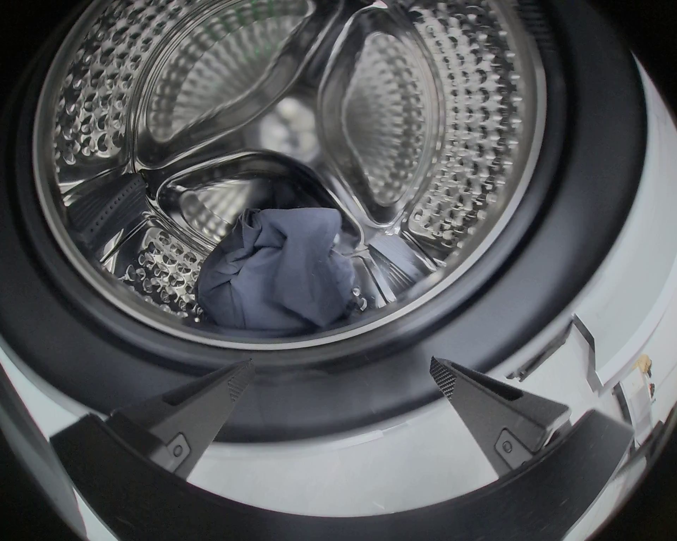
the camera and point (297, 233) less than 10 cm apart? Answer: no
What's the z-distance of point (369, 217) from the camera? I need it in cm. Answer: Roughly 33.3 cm.
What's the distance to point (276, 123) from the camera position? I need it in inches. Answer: 7.5 in, roughly.
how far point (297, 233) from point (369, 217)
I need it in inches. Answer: About 7.6 in, straight-line.
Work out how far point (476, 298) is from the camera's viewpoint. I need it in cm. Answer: 10.8 cm or so.
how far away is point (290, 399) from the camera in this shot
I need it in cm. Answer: Approximately 10.7 cm.
